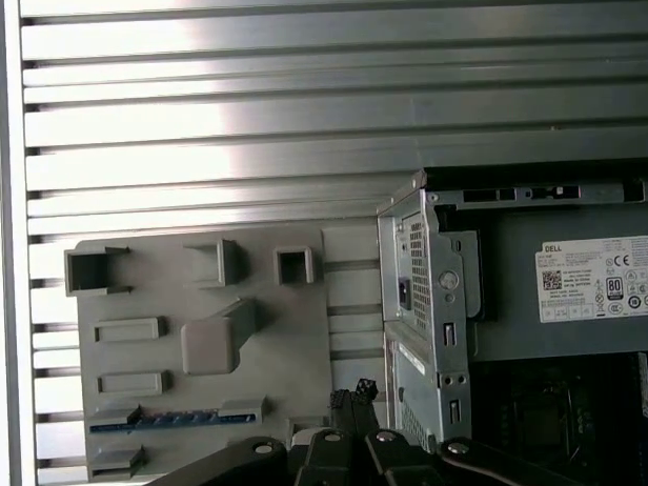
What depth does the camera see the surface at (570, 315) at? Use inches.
It's about 8.6 inches away.
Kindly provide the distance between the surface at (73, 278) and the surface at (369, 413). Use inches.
approx 11.4 inches
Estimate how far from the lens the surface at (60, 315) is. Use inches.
14.6 inches from the camera.
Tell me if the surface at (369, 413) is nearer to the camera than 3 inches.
no
